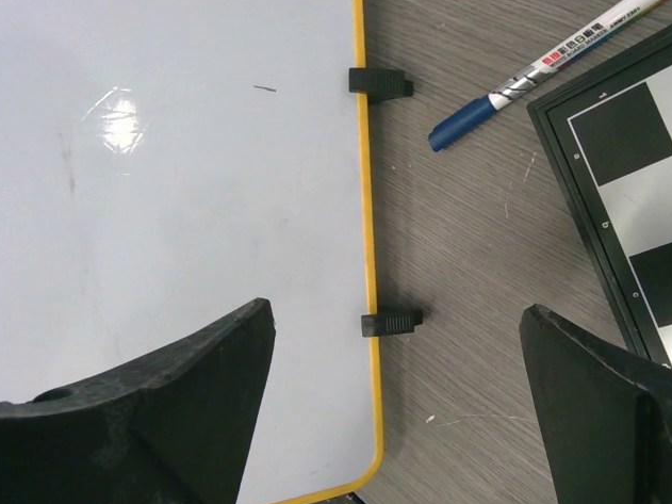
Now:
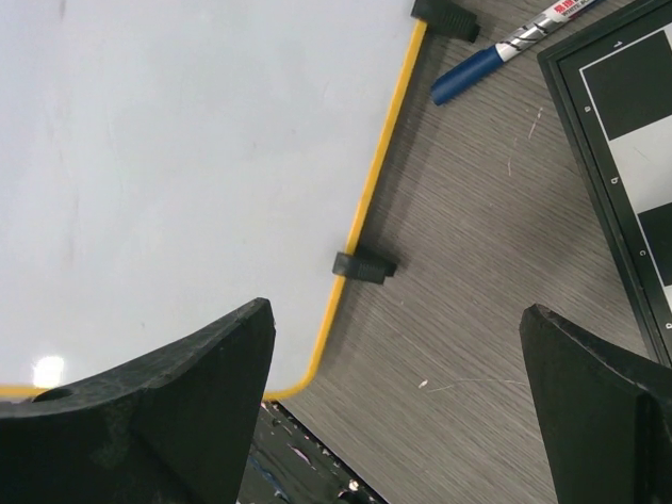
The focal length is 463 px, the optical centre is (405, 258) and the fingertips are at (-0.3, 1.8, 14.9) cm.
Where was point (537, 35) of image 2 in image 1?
[527, 85]
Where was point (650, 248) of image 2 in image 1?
[642, 290]
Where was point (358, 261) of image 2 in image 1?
[383, 317]
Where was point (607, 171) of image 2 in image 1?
[598, 215]
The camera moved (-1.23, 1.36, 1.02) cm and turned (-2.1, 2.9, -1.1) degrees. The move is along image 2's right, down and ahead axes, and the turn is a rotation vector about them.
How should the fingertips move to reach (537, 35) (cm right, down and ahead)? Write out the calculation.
Same point in image 1: (527, 85)
Lens distortion: small
With the camera's turn undone = (527, 85) rotated by (2.1, -2.9, 1.1) degrees = (507, 70)
Parallax in y = 70 − 35 = 35 px
Pixels from centre = 70 − 258 = -188 px
Depth = (focal length × move down − pixels from centre × move ahead) / parallax = (463 × 1.36 − (-188) × 1.02) / 35 = (629.68 − (-191.76)) / 35 = 821.44 / 35 = 23.5 cm
Right of the camera = (x − centre x) × depth / focal length = (537 − 405) × 23.5 / 463 = 6.7 cm
Down from the camera = (y − centre y) × depth / focal length = (35 − 258) × 23.5 / 463 = -11.3 cm
Offset = (right, down, depth) − fingertips = (6.7, -11.3, 23.5) − (-0.3, 1.8, 14.9) = (7.0, -13.1, 8.6) cm
Would closing now pinch that exact spot? no
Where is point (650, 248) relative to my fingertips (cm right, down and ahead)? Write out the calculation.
Same point in image 1: (642, 290)
Lens distortion: small
With the camera's turn undone = (642, 290) rotated by (2.1, -2.9, 1.1) degrees = (612, 277)
Parallax in x = 612 − 650 = -38 px
Pixels from centre = 612 − 405 = 207 px
Depth = (focal length × move right − pixels from centre × move ahead) / parallax = (463 × (-1.23) − 207 × 1.02) / (-38) = (-569.49 − 211.14) / (-38) = -780.63 / (-38) = 20.5 cm
Right of the camera = (x − centre x) × depth / focal length = (650 − 405) × 20.5 / 463 = 10.8 cm
Down from the camera = (y − centre y) × depth / focal length = (248 − 258) × 20.5 / 463 = -0.4 cm
Offset = (right, down, depth) − fingertips = (10.8, -0.4, 20.5) − (-0.3, 1.8, 14.9) = (11.1, -2.2, 5.6) cm
Would closing now pinch that exact spot? no
